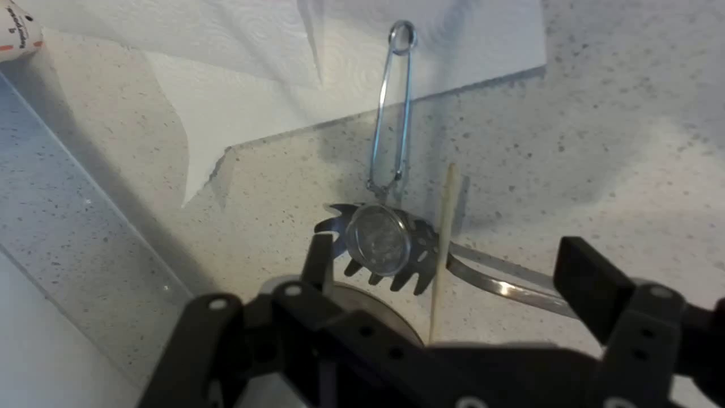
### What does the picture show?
A black gripper is above a speckled pale surface holding a small mesh strainer with a wire handle, a toothed metal utensil, a pale stick and some white paper.

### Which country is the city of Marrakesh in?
Morocco

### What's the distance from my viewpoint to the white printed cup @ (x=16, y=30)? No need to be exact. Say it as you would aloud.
thirteen inches

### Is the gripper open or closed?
Open

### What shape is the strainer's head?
Round

